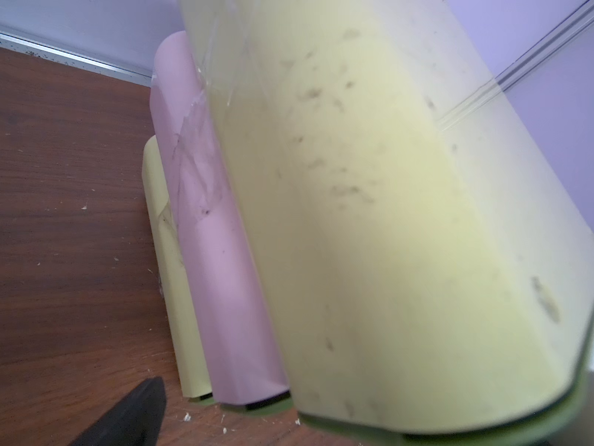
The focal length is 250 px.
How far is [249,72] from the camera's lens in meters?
0.087

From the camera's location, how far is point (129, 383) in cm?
17.4

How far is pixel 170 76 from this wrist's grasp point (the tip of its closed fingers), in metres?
0.148

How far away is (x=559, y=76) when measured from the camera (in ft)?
1.793

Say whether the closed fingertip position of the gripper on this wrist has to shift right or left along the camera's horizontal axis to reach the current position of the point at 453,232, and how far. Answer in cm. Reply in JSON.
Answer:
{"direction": "right", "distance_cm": 4.2}

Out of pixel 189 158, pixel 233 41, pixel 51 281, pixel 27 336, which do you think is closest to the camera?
pixel 233 41

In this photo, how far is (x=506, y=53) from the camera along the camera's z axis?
55.4cm

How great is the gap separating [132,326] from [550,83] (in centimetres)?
80.3

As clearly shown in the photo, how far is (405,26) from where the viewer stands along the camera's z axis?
0.085m

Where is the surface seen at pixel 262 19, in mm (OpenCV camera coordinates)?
(-11, -60, 83)

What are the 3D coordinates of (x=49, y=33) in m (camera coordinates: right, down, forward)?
(-0.280, -0.200, 0.277)

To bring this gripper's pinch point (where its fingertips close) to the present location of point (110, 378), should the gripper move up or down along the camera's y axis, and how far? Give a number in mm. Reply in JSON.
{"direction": "down", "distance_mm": 51}

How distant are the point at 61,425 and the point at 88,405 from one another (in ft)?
0.053

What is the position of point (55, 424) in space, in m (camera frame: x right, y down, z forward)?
(-0.159, 0.123, 0.143)

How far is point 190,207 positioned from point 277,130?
0.062 m

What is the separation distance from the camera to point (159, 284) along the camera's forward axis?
21.8 centimetres

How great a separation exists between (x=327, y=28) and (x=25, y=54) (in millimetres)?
363

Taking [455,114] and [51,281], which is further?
[51,281]

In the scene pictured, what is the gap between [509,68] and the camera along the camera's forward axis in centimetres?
59.3

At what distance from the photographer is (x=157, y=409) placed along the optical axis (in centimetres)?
7.9

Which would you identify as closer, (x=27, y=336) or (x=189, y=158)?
(x=189, y=158)

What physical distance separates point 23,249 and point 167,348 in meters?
0.132

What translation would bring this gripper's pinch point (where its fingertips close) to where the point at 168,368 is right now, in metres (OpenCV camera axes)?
(-0.100, 0.055, 0.101)

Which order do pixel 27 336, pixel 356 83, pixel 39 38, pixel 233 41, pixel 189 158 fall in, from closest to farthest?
pixel 356 83 < pixel 233 41 < pixel 189 158 < pixel 27 336 < pixel 39 38

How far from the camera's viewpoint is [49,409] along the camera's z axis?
14.5 centimetres

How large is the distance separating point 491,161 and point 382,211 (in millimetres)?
40

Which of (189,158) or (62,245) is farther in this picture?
(62,245)
